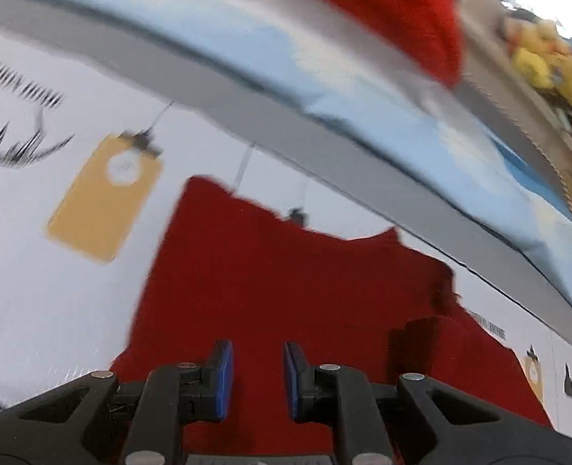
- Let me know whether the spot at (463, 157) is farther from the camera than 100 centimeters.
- no
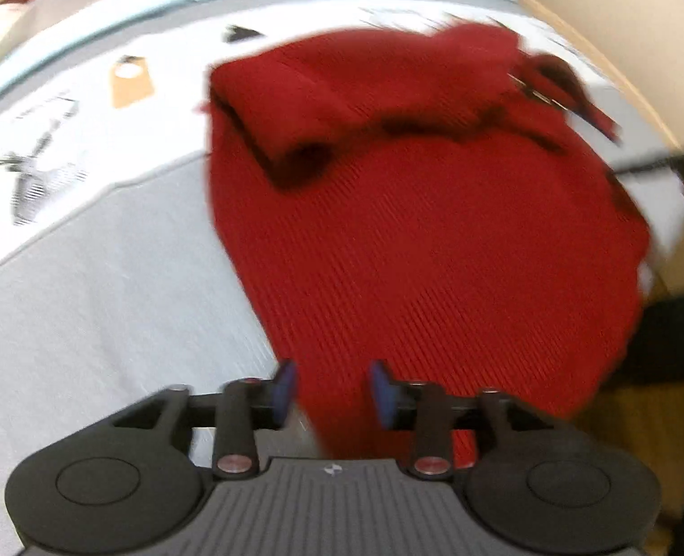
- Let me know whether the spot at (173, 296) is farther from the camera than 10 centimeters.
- yes
